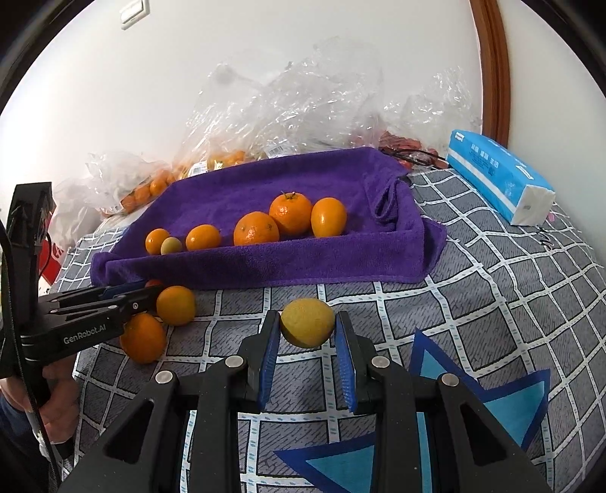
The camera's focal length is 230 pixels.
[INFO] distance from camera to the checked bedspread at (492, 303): 4.7 in
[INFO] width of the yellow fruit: 1.0 in
